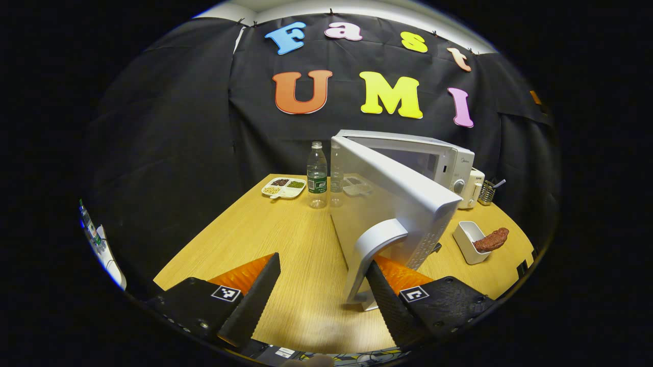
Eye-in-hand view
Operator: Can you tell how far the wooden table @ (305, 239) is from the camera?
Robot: 350 mm.
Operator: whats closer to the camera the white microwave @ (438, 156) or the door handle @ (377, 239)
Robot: The door handle.
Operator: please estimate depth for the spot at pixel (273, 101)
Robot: 668 mm.
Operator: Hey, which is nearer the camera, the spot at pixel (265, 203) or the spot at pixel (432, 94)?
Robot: The spot at pixel (265, 203).
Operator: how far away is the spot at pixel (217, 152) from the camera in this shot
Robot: 640 mm.
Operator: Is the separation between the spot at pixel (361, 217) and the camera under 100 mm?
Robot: No.
